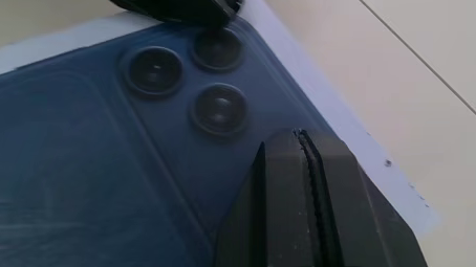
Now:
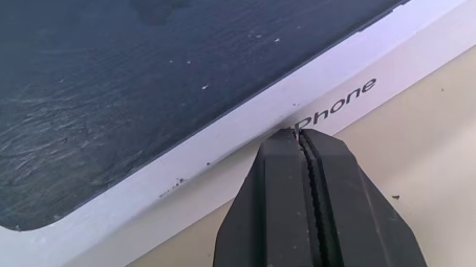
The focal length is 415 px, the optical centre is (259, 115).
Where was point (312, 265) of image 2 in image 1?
on the gripper
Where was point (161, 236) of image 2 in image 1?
out of view
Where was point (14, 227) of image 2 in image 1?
out of view
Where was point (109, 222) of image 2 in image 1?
out of view
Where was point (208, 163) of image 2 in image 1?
out of view
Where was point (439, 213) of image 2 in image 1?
out of view
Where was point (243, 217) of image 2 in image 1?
on the gripper
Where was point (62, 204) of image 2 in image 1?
out of view
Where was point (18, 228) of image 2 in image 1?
out of view
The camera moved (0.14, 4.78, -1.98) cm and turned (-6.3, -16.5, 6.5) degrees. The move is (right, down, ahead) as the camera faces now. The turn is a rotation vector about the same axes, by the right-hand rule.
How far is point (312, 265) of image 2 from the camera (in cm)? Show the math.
Match in image 1: it moves with the camera, so can't triangulate
Depth ≈ 5.8 cm
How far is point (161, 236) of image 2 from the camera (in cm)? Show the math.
Match in image 1: out of view, so can't triangulate
Depth ≈ 11.5 cm
